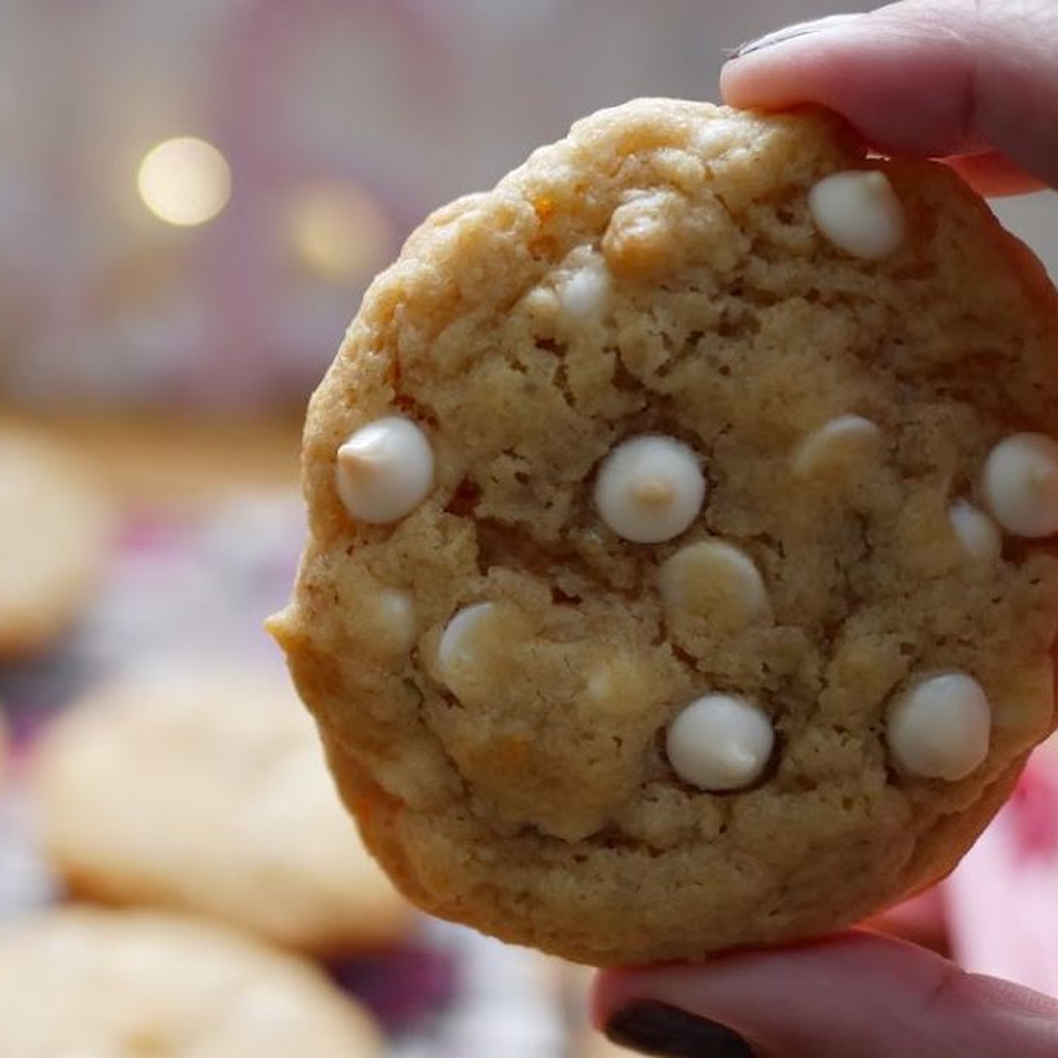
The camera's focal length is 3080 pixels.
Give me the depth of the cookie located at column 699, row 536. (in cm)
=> approx. 26 cm
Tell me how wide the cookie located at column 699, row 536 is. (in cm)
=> approx. 8 cm
